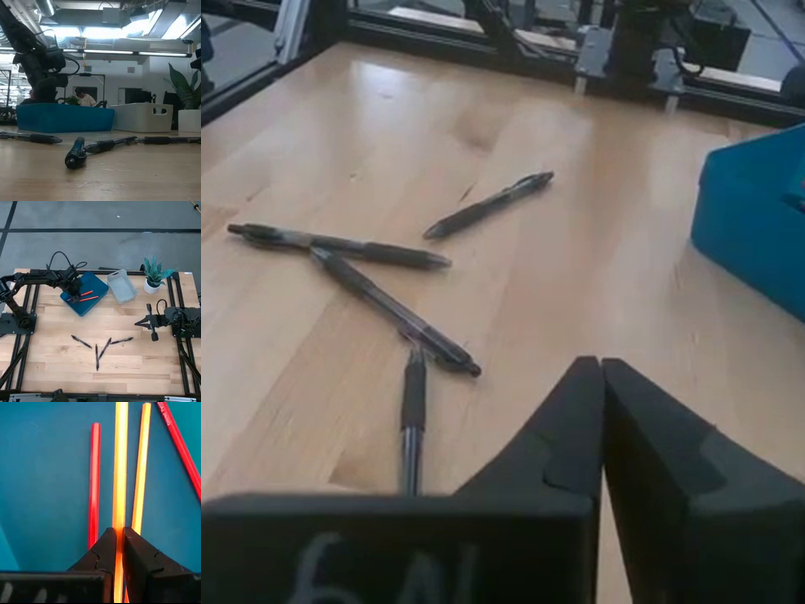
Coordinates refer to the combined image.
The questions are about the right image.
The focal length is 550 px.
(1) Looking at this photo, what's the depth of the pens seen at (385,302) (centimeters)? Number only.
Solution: 31.8
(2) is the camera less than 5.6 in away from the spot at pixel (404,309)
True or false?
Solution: False
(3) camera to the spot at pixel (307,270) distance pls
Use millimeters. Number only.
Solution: 338
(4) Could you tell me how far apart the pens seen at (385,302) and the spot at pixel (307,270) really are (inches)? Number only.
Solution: 2.3
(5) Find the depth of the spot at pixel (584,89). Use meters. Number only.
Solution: 0.626
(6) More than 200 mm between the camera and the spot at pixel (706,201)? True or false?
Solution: True
